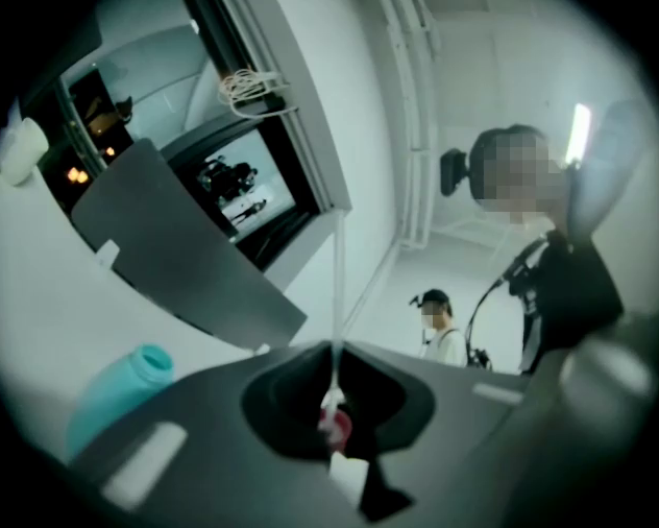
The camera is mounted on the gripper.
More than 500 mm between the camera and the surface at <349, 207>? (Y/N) Y
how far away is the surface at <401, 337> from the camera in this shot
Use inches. 62.1 in from the camera.
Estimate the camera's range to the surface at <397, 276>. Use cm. Maybe 209.4 cm.
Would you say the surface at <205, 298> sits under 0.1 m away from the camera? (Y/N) N
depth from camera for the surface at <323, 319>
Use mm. The camera is 1191 mm from the surface at <323, 319>.
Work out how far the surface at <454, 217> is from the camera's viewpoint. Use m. It's roughly 1.864 m from the lens.
